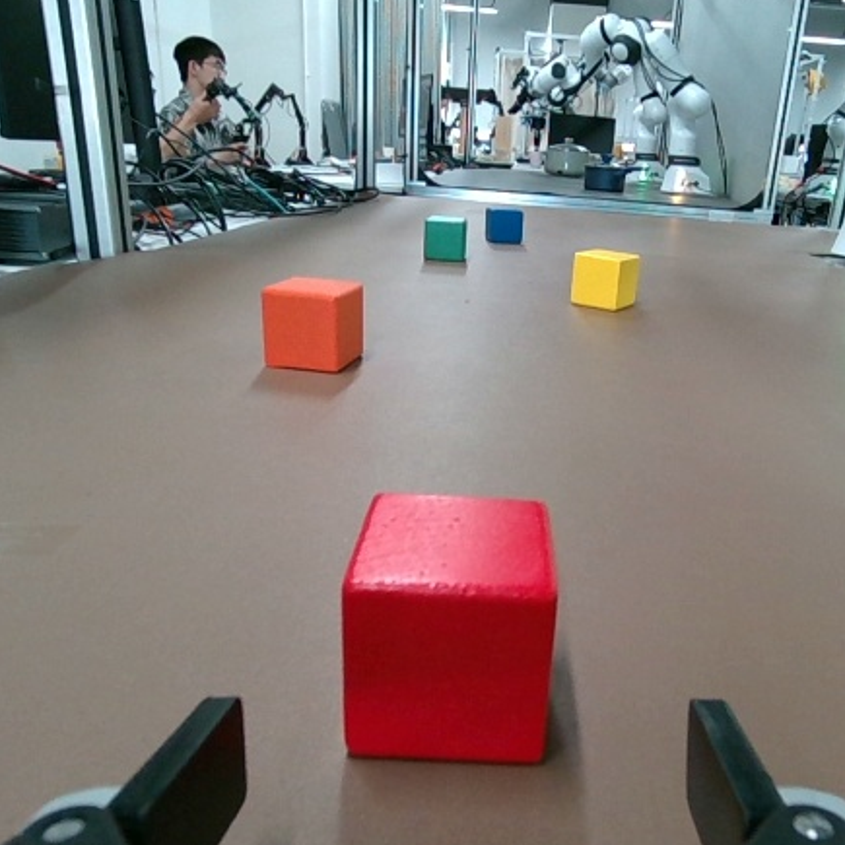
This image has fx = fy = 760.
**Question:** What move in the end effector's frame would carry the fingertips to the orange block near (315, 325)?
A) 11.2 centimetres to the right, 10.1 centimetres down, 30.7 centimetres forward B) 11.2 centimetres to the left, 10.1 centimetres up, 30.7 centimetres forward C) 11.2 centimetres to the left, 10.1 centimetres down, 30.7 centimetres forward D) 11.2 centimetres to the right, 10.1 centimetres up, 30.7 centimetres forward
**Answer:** B)

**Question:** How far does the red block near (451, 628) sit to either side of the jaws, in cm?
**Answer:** 0.4 centimetres to the left.

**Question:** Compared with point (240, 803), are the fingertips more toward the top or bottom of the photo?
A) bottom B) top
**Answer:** B)

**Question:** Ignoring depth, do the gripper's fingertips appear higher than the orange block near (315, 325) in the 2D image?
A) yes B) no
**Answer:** B)

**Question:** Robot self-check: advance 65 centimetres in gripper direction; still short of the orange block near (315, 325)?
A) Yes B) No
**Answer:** B)

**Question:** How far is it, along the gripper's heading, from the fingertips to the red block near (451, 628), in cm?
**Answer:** 0.7 centimetres.

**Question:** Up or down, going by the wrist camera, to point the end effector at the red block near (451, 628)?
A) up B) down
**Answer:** A)

